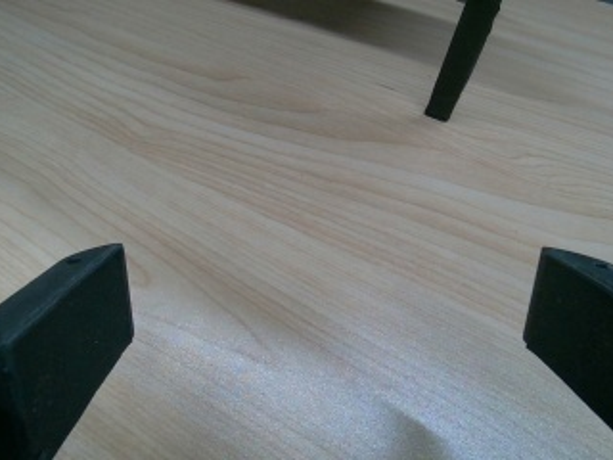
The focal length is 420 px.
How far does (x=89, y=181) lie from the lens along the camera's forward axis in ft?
0.404

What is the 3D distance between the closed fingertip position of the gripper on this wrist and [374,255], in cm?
1.6

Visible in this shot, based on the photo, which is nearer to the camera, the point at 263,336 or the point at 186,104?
the point at 263,336

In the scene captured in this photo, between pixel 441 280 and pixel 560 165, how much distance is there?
3.35 inches

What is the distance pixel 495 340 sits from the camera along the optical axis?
10.6 cm

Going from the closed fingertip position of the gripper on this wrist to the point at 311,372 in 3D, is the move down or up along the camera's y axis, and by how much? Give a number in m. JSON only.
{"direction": "down", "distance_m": 0.026}

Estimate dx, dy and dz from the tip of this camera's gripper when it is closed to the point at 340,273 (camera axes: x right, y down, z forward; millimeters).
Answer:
(5, 5, 1)

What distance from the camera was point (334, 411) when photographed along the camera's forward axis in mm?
89

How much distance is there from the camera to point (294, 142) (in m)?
0.149

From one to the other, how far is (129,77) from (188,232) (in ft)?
0.284

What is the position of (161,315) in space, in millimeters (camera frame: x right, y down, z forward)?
(-34, 20, 98)

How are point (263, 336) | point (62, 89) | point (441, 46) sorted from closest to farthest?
point (263, 336)
point (62, 89)
point (441, 46)

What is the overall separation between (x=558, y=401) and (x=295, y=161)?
0.098 meters

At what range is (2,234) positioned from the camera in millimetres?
106

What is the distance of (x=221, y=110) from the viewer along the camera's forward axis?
15.6 cm

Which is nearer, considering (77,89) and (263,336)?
(263,336)

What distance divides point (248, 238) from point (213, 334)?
0.099ft

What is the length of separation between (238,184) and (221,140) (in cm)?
2.3

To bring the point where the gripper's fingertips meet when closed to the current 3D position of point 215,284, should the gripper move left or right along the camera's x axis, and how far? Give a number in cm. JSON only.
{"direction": "left", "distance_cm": 2.8}

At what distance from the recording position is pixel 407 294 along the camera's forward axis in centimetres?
11.2

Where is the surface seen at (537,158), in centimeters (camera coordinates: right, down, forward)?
(8.9, -2.8, 16.4)

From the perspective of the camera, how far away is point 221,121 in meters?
0.152

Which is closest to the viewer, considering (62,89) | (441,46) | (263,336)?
(263,336)

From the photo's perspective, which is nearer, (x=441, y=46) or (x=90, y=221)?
(x=90, y=221)

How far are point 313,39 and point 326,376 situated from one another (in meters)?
0.170

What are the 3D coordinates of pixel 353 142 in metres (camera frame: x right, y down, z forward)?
(0.017, -0.032, 0.153)

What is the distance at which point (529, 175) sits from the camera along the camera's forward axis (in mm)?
155
